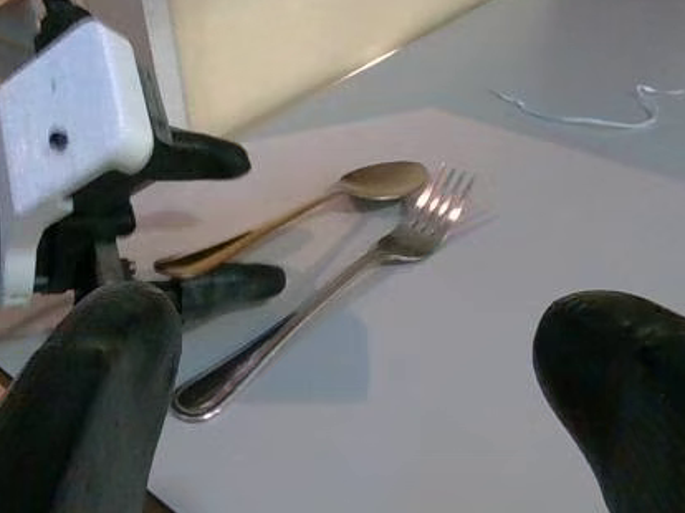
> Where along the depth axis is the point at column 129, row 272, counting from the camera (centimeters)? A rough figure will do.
27 cm.
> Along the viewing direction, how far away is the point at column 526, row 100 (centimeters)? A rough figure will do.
45 cm.
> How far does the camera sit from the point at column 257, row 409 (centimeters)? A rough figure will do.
24 cm.
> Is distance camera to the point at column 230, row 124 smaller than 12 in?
No.
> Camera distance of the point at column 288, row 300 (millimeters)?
293 mm.
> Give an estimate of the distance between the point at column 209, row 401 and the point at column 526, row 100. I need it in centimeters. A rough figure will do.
31 cm.
